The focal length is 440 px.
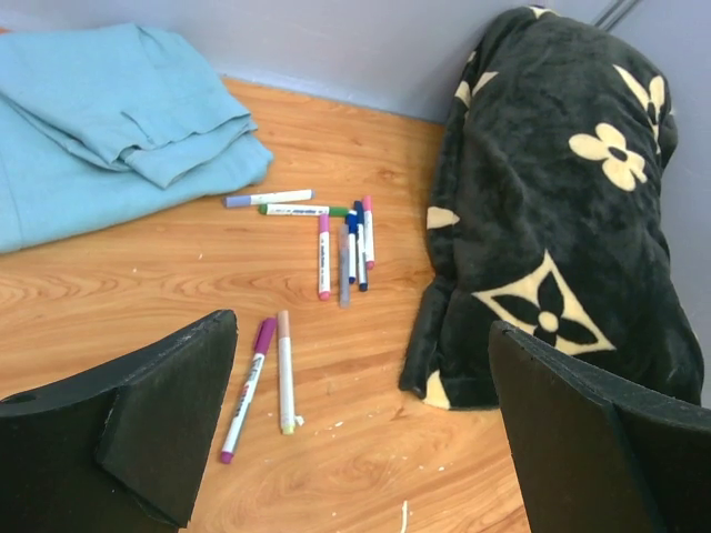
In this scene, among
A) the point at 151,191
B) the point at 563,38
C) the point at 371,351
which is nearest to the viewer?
the point at 151,191

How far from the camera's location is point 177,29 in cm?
55.1

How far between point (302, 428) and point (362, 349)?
11.6 centimetres

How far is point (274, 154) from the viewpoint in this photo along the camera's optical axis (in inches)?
22.84

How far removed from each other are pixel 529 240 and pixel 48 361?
0.485 m

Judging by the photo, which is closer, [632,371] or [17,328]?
[17,328]

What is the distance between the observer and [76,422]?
0.222 feet

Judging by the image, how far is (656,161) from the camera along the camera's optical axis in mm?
605

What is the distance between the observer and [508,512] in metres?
0.471

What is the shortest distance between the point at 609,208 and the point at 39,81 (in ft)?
2.052

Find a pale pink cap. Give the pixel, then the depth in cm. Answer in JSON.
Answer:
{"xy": [286, 322], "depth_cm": 44.4}

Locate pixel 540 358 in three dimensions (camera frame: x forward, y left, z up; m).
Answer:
(0.105, -0.043, -0.021)

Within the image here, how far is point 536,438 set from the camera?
0.347 ft

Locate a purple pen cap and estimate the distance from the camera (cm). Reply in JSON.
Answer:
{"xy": [264, 334], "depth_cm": 42.5}

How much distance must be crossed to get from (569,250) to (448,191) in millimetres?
210

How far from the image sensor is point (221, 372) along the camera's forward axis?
0.136 m

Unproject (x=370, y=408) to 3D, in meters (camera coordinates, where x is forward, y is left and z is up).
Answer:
(0.453, -0.008, -0.144)

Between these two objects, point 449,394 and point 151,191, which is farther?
point 449,394

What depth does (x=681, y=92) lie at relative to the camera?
0.729 meters
